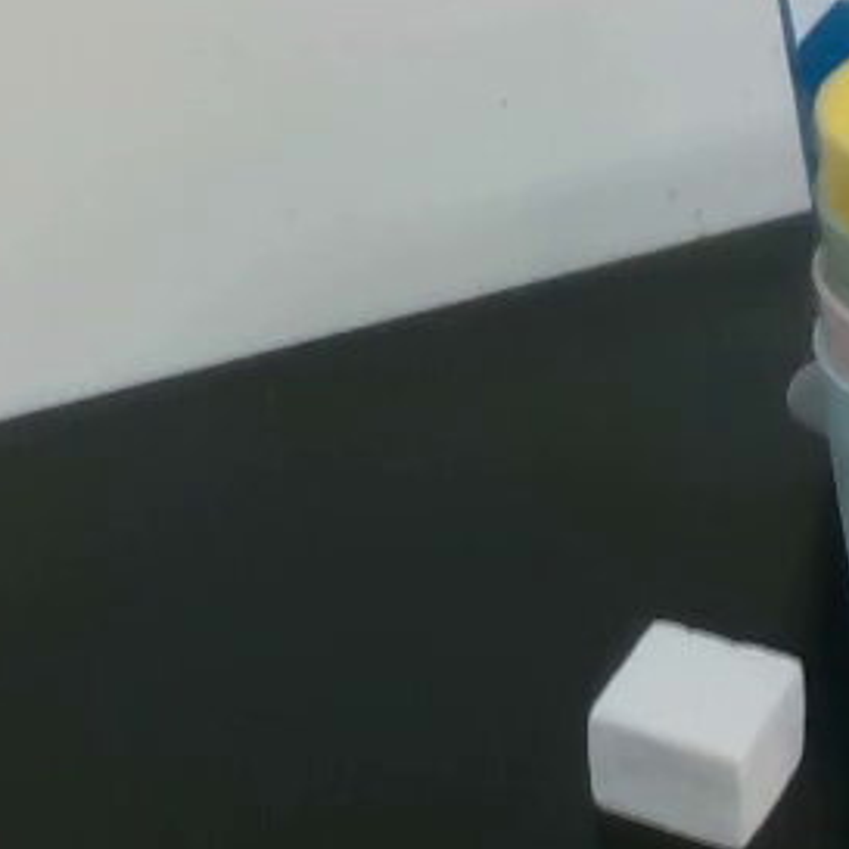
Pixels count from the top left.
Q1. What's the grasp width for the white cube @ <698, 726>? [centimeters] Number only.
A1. 4.5

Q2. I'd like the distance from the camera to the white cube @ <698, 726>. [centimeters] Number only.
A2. 39.2

